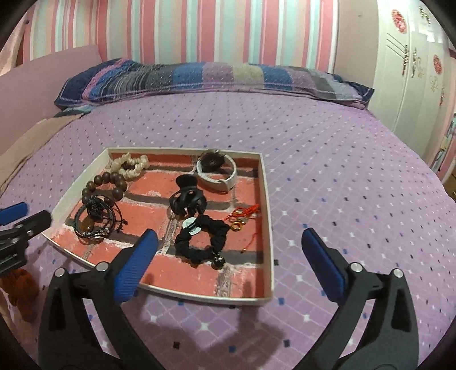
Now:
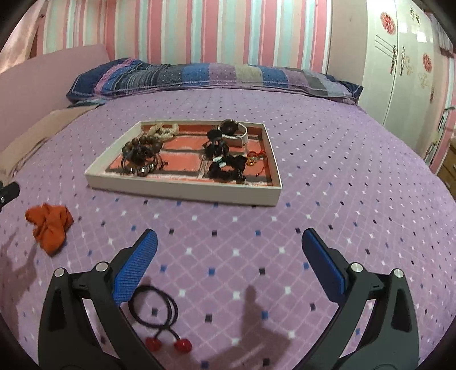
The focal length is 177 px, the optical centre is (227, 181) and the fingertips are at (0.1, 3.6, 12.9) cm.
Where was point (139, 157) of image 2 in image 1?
[94, 214]
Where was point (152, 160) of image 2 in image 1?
[108, 220]
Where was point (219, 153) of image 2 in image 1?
[191, 213]
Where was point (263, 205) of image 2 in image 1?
[246, 305]
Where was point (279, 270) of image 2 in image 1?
out of view
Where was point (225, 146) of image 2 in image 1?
[200, 201]
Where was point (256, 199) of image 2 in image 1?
[235, 303]
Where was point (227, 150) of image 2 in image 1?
[203, 206]
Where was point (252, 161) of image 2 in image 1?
[240, 224]
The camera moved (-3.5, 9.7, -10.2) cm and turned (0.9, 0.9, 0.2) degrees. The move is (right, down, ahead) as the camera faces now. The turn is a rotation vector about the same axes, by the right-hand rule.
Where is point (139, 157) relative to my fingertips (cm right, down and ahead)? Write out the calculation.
In image 1: (94, 214)
Lens distortion: too large to triangulate
Depth ≈ 30.5 cm
Right of the camera ≈ -16.7 cm
Down from the camera ≈ -4.5 cm
Offset = (right, down, depth) - fingertips = (-16.7, -4.5, 30.5) - (0.1, 3.6, 12.9) = (-16.8, -8.1, 17.6) cm
Would the fingertips close on that exact spot? no
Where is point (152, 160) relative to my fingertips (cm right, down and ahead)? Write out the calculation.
In image 1: (108, 220)
Lens distortion: too large to triangulate
Depth ≈ 30.4 cm
Right of the camera ≈ -13.8 cm
Down from the camera ≈ -3.8 cm
Offset = (right, down, depth) - fingertips = (-13.8, -3.8, 30.4) - (0.1, 3.6, 12.9) = (-13.9, -7.4, 17.5) cm
Would the fingertips close on that exact spot? no
